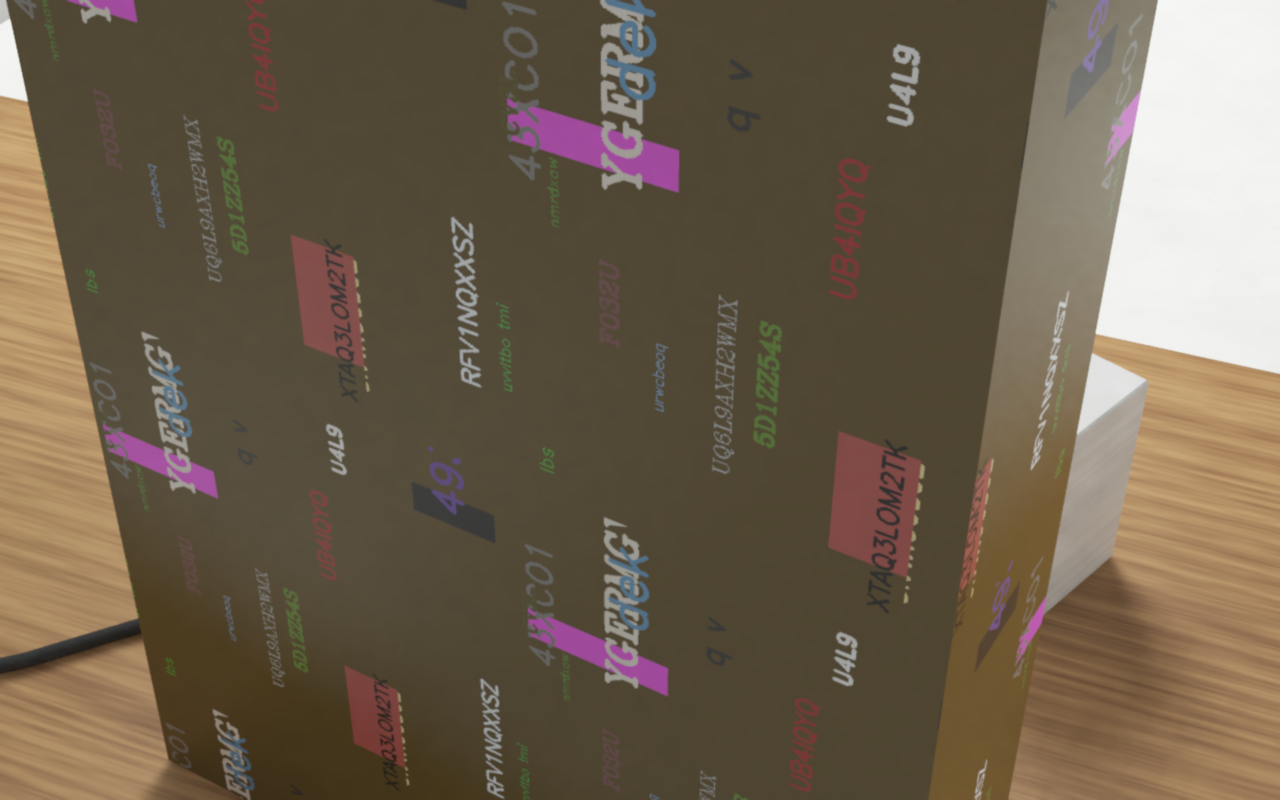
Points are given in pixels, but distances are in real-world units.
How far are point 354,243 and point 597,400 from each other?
0.056m

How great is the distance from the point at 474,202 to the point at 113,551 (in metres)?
0.286

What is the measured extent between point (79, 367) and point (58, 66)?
0.291 metres

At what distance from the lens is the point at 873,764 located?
360 millimetres

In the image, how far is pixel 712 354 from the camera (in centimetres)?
32.5

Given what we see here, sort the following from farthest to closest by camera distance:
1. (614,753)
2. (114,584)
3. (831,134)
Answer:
1. (114,584)
2. (614,753)
3. (831,134)

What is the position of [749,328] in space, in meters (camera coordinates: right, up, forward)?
(0.018, 0.012, 0.317)

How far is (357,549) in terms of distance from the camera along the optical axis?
0.411 m

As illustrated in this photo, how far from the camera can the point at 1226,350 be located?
2.180 feet

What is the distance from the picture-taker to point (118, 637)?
54.4 centimetres

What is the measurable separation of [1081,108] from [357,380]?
0.159m

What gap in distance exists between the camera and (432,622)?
0.411 meters

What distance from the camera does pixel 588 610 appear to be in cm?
38.0

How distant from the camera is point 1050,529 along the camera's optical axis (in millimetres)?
376

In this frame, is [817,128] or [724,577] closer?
[817,128]

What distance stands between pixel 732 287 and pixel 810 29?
5.1cm

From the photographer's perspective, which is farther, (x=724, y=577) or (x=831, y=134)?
(x=724, y=577)

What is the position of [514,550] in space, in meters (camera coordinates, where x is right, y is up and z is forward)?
(-0.025, -0.030, 0.383)

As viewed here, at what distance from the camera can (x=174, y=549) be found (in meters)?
0.451

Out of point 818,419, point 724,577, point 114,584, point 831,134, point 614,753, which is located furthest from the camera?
point 114,584

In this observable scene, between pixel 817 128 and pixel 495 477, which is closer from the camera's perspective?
pixel 817 128

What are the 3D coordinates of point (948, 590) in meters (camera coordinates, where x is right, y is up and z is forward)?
(0.053, -0.033, 0.325)

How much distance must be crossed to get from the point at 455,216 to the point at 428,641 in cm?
11.5
